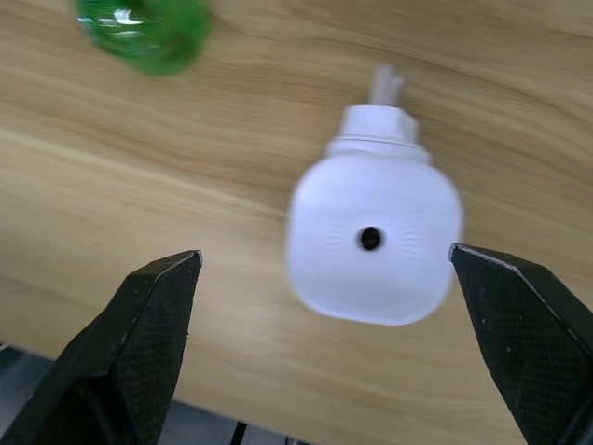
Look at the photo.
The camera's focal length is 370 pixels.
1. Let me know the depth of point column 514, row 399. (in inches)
about 2.9 inches
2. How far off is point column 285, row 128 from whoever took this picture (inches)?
about 6.1 inches
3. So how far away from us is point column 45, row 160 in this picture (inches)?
about 6.4 inches
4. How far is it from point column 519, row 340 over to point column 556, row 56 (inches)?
about 5.2 inches
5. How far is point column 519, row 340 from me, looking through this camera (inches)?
about 2.8 inches
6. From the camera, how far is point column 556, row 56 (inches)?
about 5.7 inches
